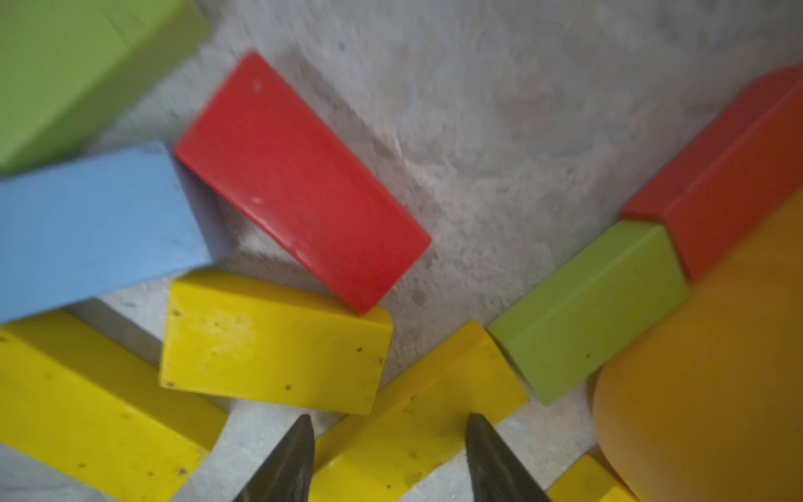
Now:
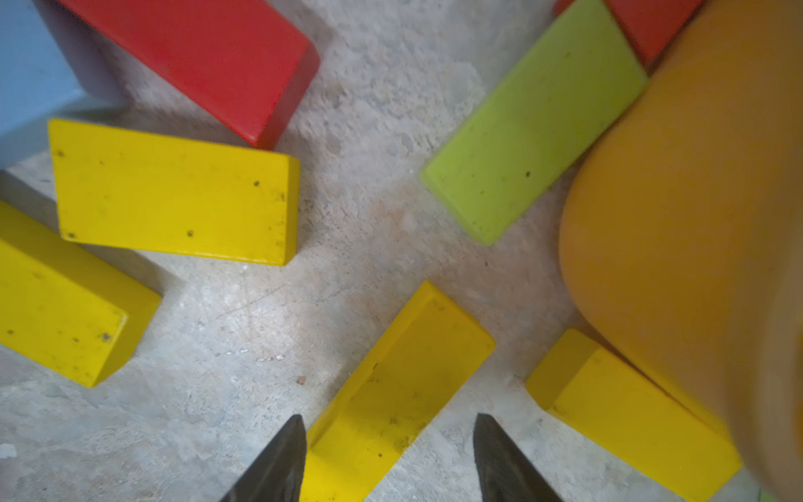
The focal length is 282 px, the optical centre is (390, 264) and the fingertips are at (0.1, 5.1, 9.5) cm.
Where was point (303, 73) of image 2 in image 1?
[413, 253]
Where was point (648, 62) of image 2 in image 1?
[692, 280]
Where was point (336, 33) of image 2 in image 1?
[440, 208]
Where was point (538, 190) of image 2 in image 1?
[593, 368]
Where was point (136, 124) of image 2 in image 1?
[238, 264]
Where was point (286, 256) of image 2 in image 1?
[372, 408]
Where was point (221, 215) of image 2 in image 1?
[320, 373]
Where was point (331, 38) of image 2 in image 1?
[434, 212]
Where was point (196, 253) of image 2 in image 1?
[290, 403]
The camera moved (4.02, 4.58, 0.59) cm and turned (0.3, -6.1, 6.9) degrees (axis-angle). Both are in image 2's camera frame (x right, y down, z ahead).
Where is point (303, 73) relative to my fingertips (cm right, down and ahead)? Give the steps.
Same point in image 1: (413, 253)
Lens distortion: small
Corrected for the turn = (413, 253) rotated by (-0.3, 6.1, -6.9) degrees = (442, 250)
Parallax in y = 250 - 73 = 177 px
Pixels from centre = 250 - 264 = -14 px
Depth = (focal length * move down - pixels from centre * move ahead) / parallax = (282 * 4.58 - (-14) * 0.59) / 177 = (1291.56 - (-8.26)) / 177 = 1299.82 / 177 = 7.3 cm
Right of the camera ~ -2.3 cm
Down from the camera ~ -4.7 cm
From the fingertips = (right, down, depth) - fingertips = (-2.3, -4.7, 7.3) - (0.1, 5.1, 9.5) = (-2.4, -9.8, -2.2) cm
Between the fingers? no
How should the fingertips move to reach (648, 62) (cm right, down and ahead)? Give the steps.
Same point in image 1: (692, 280)
Lens distortion: small, but non-square pixels can throw off triangulation
Estimated depth ~ 7.8 cm
Right of the camera ~ 7.1 cm
Down from the camera ~ -5.2 cm
From the fingertips = (right, down, depth) - fingertips = (7.1, -5.2, 7.8) - (0.1, 5.1, 9.5) = (7.0, -10.3, -1.7) cm
Between the fingers? no
